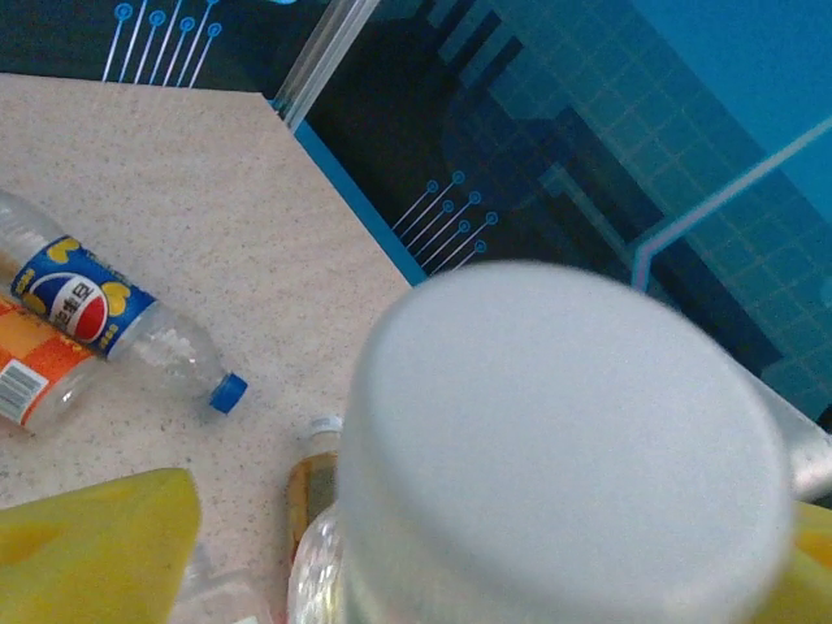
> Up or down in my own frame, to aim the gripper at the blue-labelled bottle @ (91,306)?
down
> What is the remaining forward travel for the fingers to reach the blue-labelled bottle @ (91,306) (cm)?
24.4 cm
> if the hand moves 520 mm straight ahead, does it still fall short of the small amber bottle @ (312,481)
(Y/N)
N
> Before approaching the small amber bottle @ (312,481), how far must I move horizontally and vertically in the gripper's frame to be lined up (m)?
left 0.084 m, down 0.219 m
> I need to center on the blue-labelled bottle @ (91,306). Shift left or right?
left
